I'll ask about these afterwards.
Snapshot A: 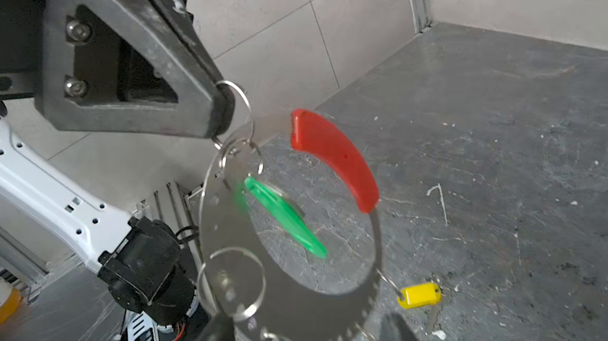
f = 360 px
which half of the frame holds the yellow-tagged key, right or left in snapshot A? Right
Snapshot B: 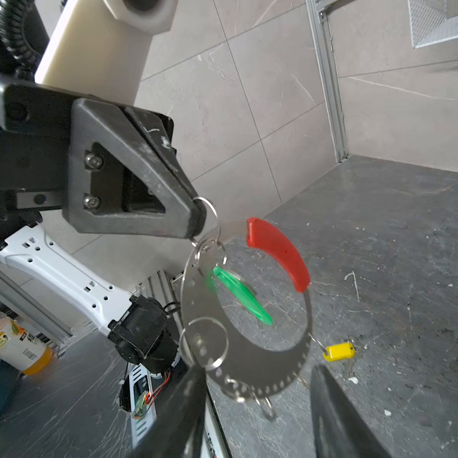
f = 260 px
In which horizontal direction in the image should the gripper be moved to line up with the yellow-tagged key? Right
